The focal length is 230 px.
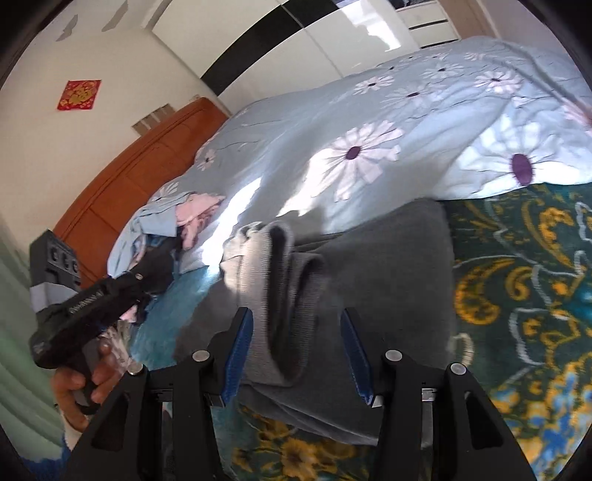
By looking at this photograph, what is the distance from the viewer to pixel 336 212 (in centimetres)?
25.3

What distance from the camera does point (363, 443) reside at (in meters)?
0.097

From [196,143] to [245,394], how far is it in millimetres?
1618

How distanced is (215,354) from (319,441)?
0.423ft

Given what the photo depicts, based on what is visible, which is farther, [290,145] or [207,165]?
[207,165]

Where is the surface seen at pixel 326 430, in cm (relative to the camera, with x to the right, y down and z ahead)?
(2.1, 11.2, 11.2)

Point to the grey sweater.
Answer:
[389,266]

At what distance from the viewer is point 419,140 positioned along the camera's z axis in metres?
0.234

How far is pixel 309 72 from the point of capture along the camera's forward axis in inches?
52.48

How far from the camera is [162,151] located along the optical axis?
118.4cm

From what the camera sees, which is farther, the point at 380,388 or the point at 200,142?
the point at 200,142

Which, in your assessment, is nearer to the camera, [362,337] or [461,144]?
[362,337]

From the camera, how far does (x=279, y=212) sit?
13.40 inches

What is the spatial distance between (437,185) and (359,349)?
18.3 centimetres

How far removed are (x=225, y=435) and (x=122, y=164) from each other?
4.796 feet

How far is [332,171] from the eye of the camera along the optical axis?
323 mm

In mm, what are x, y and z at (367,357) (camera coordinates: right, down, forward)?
(27, 38, 75)

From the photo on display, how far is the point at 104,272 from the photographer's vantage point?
2.809 feet
